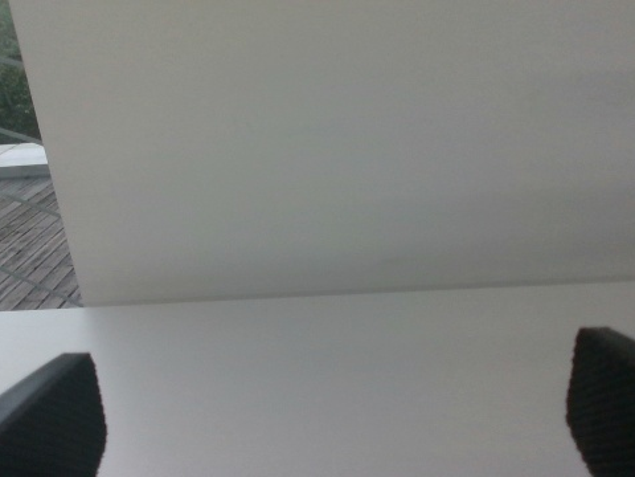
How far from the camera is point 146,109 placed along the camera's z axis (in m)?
0.582

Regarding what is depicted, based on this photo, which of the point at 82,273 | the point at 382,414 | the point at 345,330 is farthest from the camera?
the point at 82,273

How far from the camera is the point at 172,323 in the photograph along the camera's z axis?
0.572 meters

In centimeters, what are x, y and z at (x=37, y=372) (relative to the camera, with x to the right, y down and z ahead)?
(-4.5, 2.2, 9.7)

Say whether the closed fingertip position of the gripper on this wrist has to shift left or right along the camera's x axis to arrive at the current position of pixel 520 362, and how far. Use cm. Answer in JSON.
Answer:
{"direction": "right", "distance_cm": 15.5}

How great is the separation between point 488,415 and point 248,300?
27.6 centimetres

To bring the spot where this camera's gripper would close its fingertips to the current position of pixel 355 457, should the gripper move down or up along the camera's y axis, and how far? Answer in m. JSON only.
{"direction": "down", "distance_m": 0.113}

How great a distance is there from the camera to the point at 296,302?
58.9 centimetres

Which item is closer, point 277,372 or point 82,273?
point 277,372

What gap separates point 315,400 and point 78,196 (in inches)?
13.47

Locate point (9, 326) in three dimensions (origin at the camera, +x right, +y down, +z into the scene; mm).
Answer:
(-303, 87, 591)

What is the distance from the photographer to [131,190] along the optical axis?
0.617 meters

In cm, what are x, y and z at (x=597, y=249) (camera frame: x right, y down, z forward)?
(29.6, 1.2, 63.7)

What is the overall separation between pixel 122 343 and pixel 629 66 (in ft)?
1.746

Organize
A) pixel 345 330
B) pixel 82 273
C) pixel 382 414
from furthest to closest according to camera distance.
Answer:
pixel 82 273 > pixel 345 330 > pixel 382 414

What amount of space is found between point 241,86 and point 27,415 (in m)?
0.518

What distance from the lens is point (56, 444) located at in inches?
3.20

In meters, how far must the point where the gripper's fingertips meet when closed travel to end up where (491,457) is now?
0.303

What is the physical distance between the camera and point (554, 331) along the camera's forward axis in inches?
19.96

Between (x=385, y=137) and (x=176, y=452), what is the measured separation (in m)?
0.347

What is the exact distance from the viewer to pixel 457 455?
0.385 meters

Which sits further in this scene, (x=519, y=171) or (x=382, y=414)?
(x=519, y=171)

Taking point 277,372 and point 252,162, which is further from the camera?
point 252,162

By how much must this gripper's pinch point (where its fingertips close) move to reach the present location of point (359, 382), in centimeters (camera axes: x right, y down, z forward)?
(2.9, 8.2, 34.4)

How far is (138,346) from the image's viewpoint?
0.538 m

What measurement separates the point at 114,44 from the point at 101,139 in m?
0.094

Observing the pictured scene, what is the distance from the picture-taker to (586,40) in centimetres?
55.2
